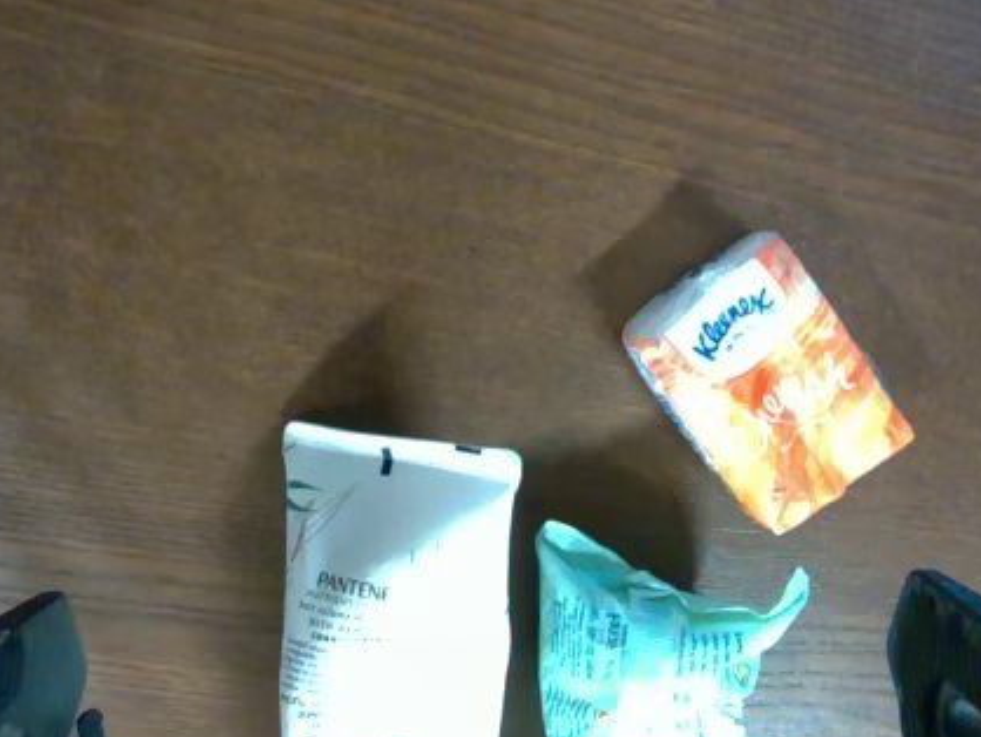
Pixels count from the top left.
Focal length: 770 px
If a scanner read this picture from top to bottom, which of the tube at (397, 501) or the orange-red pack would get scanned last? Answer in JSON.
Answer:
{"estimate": "the tube"}
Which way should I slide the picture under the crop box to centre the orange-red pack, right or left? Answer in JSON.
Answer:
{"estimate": "left"}
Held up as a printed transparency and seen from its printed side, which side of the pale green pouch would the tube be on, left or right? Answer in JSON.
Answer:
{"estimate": "left"}
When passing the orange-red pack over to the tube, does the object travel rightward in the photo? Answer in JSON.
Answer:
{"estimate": "no"}
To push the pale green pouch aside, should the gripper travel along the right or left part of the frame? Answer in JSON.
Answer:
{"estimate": "right"}
